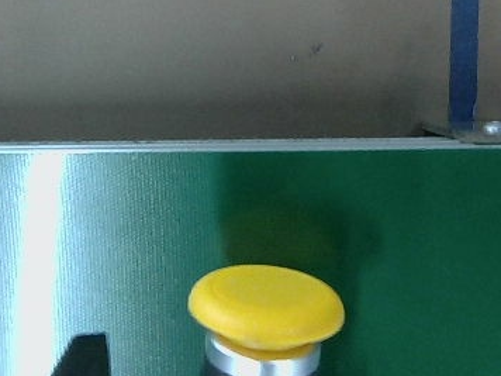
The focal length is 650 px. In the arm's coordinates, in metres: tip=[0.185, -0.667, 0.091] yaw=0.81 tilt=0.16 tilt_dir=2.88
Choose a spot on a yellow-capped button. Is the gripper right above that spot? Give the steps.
Yellow-capped button: pixel (261, 307)
Where the gripper would land: (304, 342)
Error right in the image ≈ -0.010 m
Error up in the image ≈ 0.008 m
Image right, in the arm's axes = (cos(yaw), sin(yaw)) = (cos(0.81), sin(0.81)) = (0.689, 0.724)
Image up, in the arm's axes = (-sin(yaw), cos(yaw)) = (-0.724, 0.689)
Move = error right · image right + error up · image up = -0.010 · (0.689, 0.724) + 0.008 · (-0.724, 0.689) = (-0.013, -0.002) m
Target = tip + move = (0.185, -0.667) + (-0.013, -0.002) = (0.172, -0.669) m
Distance to move = √((-0.013)² + (-0.002)²) = 0.013 m
Lined up (within 0.02 m)? 0.013 < 0.02, so yes
